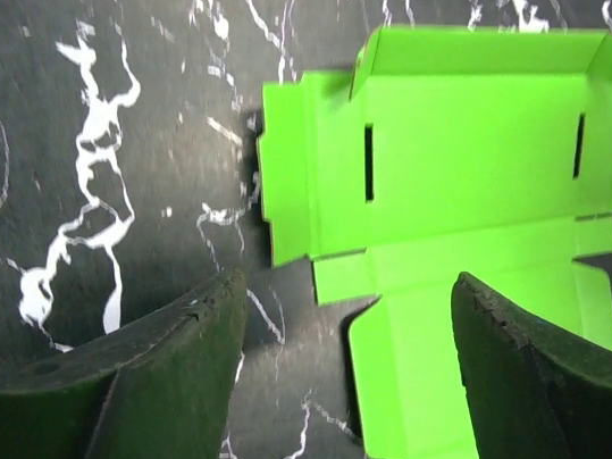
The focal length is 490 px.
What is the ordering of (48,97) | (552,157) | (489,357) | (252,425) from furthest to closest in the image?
(552,157) → (252,425) → (48,97) → (489,357)

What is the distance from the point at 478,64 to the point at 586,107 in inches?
2.88

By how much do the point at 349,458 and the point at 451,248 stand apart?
111 mm

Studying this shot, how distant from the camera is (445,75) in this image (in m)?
0.219

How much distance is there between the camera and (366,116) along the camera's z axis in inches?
8.40

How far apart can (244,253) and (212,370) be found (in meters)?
0.103

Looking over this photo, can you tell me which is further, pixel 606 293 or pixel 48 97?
pixel 606 293

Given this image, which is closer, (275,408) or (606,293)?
(275,408)

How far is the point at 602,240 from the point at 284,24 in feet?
0.684

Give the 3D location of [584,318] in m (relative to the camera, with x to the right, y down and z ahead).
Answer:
(0.155, 0.050, 0.260)

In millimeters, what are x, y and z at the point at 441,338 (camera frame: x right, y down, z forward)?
(67, 54, 239)

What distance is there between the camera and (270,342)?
8.65 inches

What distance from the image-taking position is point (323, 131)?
207mm

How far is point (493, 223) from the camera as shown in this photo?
24.4cm

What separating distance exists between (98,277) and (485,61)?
0.191m

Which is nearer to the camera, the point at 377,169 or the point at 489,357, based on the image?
the point at 489,357

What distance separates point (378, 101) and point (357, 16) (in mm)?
47

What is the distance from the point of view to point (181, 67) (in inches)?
8.22

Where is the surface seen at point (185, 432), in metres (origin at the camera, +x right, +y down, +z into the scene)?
(-0.023, 0.040, 0.100)

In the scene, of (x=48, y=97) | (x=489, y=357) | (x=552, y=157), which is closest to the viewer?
(x=489, y=357)

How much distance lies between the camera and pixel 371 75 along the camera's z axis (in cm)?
21.0

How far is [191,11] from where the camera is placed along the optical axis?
21.0 cm

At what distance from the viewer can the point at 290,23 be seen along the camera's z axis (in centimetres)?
22.0
